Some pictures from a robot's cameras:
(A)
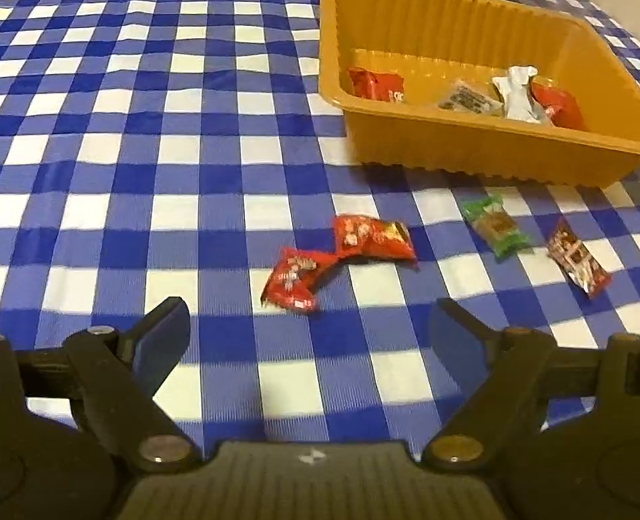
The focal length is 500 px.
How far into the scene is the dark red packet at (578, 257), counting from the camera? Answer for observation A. about 28.2 centimetres
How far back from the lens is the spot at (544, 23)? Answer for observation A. about 40.0 centimetres
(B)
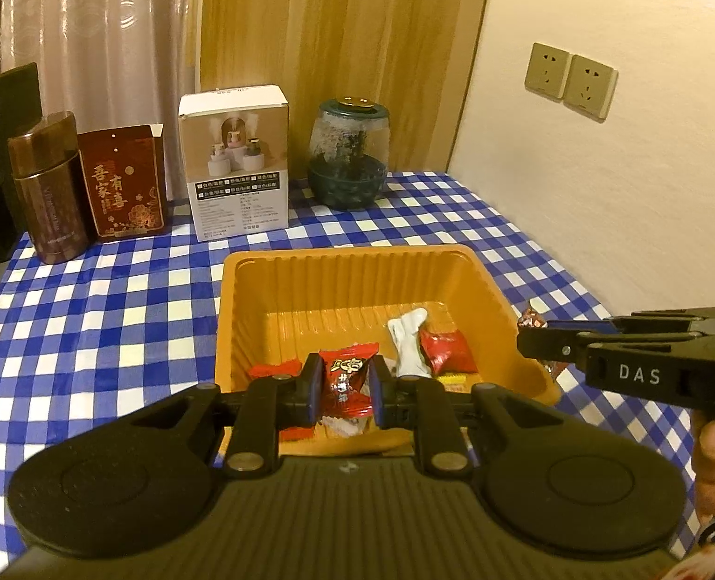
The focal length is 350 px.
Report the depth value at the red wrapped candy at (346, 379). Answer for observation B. about 14.4 centimetres
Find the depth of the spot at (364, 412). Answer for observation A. about 22.5 centimetres
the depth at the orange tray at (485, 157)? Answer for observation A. about 31.1 centimetres
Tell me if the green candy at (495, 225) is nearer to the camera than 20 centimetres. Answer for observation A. no
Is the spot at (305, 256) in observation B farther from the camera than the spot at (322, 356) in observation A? yes
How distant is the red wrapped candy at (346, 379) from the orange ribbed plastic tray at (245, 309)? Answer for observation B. about 19.7 centimetres
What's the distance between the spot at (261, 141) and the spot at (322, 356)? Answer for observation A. about 16.1 centimetres
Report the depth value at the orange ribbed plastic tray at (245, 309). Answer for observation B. about 31.3 centimetres
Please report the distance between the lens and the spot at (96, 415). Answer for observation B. about 23.2 centimetres
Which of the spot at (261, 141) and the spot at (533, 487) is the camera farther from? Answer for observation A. the spot at (261, 141)
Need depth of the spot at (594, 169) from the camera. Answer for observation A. about 31.9 centimetres
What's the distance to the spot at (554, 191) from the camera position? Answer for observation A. about 33.5 centimetres
